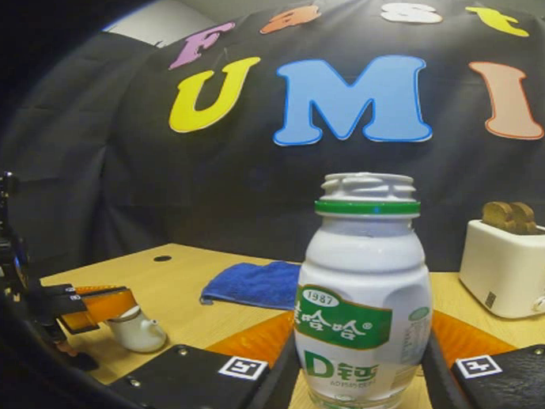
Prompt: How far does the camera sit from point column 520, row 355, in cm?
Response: 3.0

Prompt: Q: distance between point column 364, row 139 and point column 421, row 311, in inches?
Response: 18.4

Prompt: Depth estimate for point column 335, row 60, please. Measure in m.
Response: 0.471

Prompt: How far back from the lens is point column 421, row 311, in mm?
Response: 71

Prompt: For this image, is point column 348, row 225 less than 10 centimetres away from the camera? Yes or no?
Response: yes

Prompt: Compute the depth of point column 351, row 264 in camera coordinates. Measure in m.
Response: 0.076

